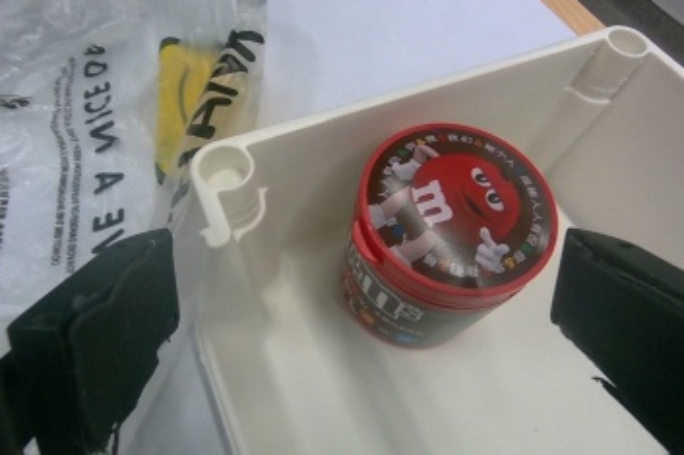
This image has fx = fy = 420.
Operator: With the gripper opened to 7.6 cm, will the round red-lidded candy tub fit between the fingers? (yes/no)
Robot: yes
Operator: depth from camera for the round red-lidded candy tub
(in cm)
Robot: 12.6
